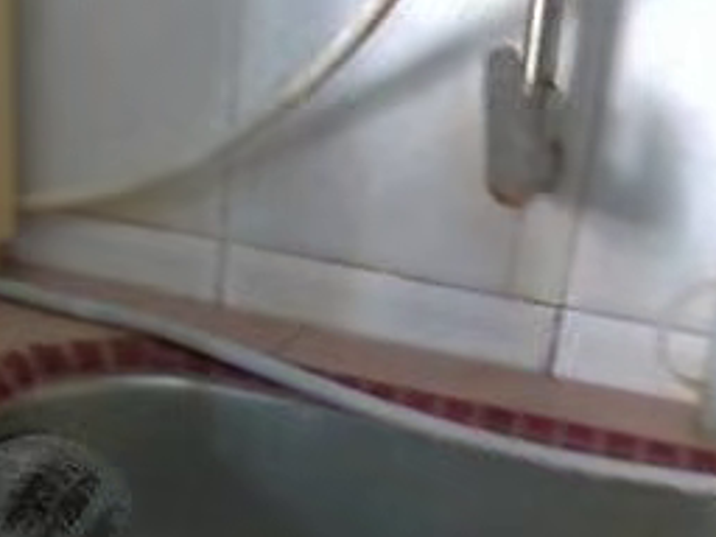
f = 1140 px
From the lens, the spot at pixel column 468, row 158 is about 0.591 meters away.
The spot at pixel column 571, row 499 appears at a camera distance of 0.508 meters.
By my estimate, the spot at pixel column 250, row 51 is 0.614 meters from the camera.
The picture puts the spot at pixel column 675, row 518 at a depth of 0.493 meters.
